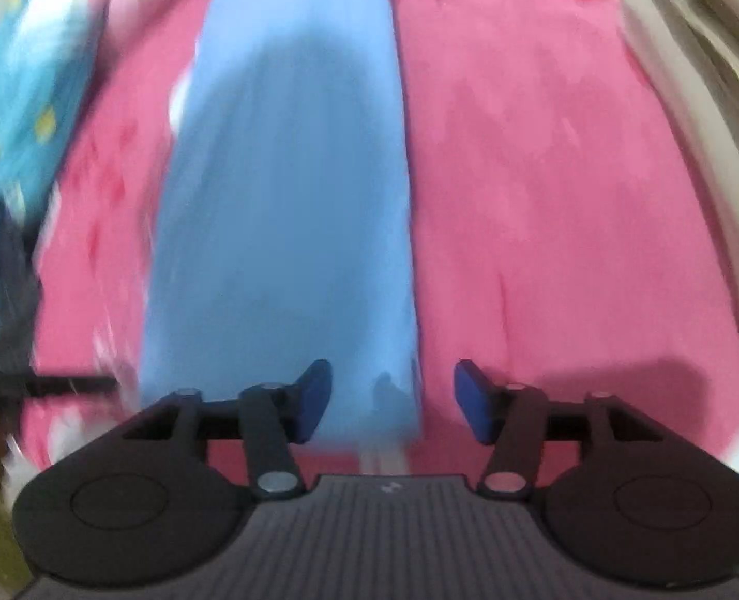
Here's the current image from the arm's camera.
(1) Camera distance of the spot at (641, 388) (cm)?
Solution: roughly 14.7 cm
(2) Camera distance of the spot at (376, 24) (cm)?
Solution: roughly 24.2 cm
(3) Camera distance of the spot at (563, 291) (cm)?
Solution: roughly 16.9 cm
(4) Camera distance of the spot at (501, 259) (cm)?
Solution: roughly 18.5 cm
